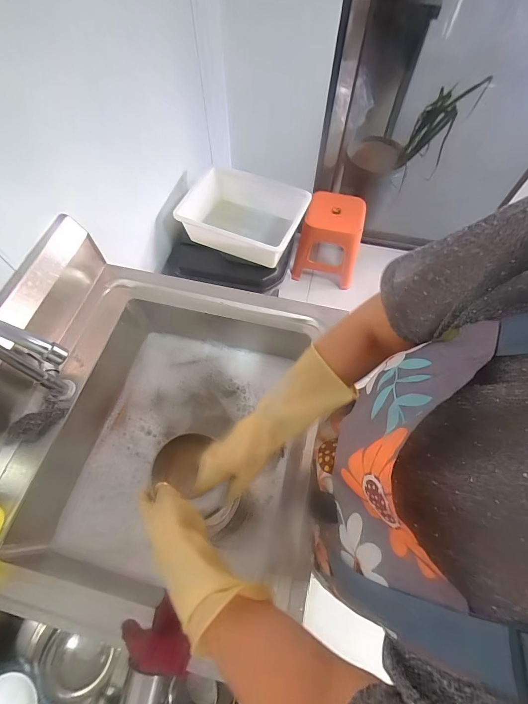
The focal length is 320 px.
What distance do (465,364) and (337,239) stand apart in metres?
1.404

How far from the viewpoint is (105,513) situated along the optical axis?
63.9 cm

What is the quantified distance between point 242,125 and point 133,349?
3.092 feet

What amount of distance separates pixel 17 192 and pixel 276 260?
86.2 centimetres

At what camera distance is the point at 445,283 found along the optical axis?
9.88 inches

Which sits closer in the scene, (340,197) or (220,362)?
(220,362)

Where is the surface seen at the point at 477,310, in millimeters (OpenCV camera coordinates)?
(144, -28, 217)

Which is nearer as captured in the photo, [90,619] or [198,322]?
[90,619]

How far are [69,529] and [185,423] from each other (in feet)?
0.945

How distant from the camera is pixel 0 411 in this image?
0.591 metres

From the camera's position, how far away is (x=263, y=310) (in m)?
0.684

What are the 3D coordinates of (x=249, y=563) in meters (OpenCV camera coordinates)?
(-0.027, 0.400, 0.609)

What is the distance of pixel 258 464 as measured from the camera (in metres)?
0.424

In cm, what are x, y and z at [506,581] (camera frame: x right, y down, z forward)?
(11.9, 11.3, 15.7)

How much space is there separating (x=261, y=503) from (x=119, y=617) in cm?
28.7

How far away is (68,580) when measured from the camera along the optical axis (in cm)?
47.6

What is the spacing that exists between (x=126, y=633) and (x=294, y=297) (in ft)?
4.807

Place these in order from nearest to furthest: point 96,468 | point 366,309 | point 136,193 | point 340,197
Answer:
point 366,309 → point 96,468 → point 136,193 → point 340,197

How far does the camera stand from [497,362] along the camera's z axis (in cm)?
19.1

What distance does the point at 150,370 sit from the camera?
0.802 metres

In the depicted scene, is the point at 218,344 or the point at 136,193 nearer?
the point at 218,344

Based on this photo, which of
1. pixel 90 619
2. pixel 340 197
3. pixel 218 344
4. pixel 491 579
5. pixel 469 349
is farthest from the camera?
pixel 340 197

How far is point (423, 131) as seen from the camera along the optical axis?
145.1 cm
